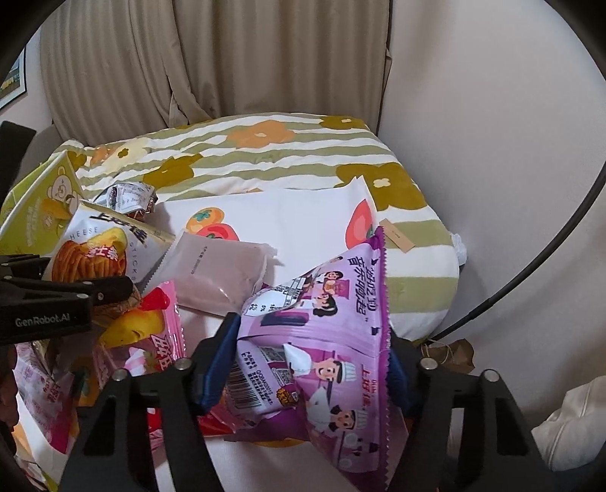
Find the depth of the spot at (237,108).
101.6 centimetres
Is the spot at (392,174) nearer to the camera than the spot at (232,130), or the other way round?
The spot at (392,174)
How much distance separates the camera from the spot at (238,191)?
58.0 centimetres
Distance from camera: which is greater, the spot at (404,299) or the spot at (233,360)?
The spot at (404,299)
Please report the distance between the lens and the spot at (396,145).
93.3 centimetres
